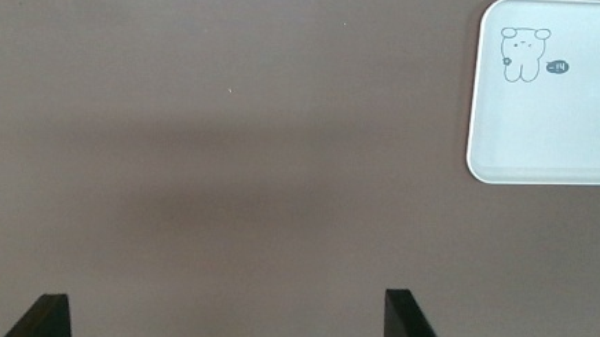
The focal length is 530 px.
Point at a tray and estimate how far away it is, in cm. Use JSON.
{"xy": [588, 83], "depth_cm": 62.3}
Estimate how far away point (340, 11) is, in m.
0.590
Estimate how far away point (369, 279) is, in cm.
64.9
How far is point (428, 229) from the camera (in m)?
0.643
